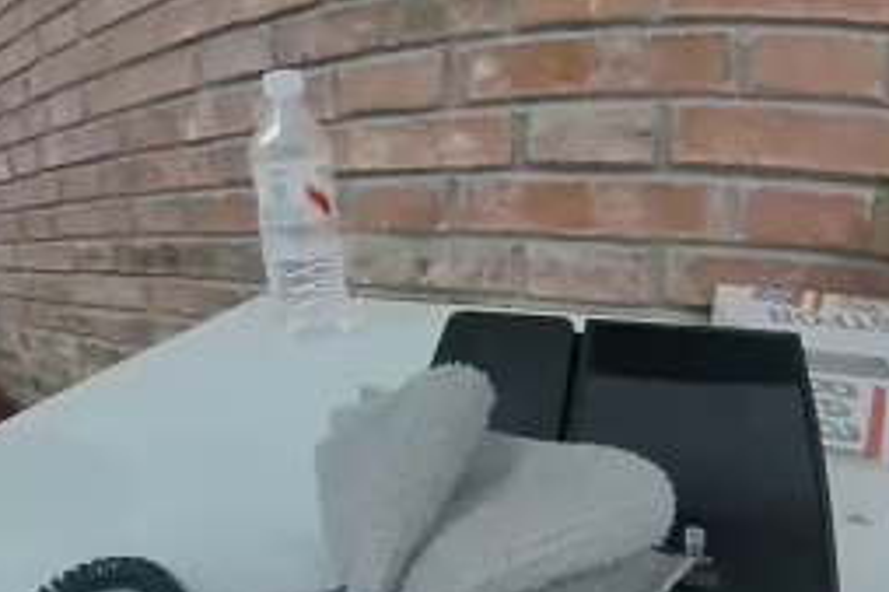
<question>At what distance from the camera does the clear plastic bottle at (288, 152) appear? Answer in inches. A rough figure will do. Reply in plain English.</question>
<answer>It's 16 in away.</answer>
